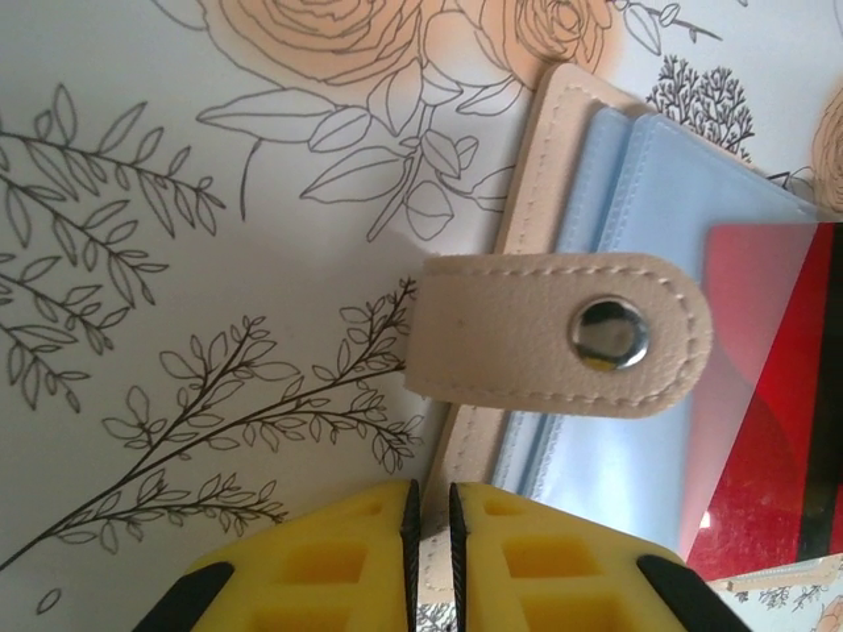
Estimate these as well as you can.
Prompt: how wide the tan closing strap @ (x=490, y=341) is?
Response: 1.9cm

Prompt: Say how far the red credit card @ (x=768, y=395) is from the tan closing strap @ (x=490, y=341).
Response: 9.3cm

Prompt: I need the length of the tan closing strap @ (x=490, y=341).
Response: 3.7cm

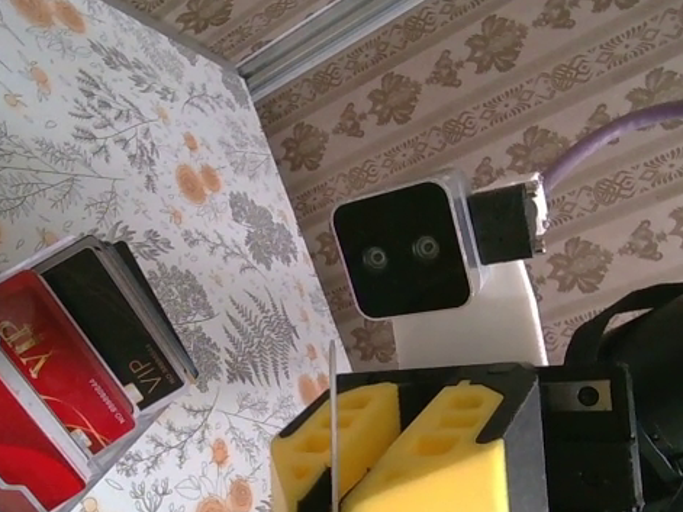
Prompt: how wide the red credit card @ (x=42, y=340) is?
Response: 3.2cm

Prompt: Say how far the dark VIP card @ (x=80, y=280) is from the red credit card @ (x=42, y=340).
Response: 3.4cm

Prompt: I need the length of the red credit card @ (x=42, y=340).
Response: 9.1cm

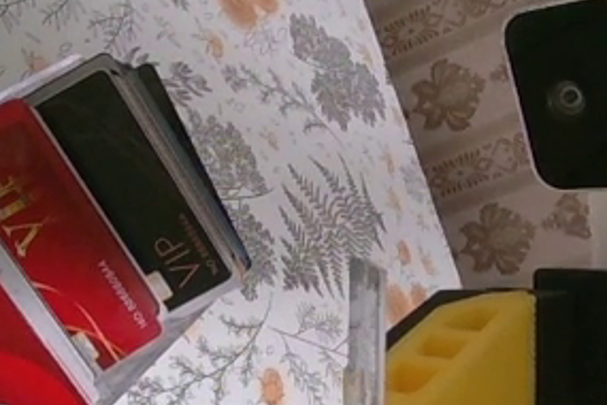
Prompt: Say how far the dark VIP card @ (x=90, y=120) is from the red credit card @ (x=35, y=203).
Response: 3.4cm

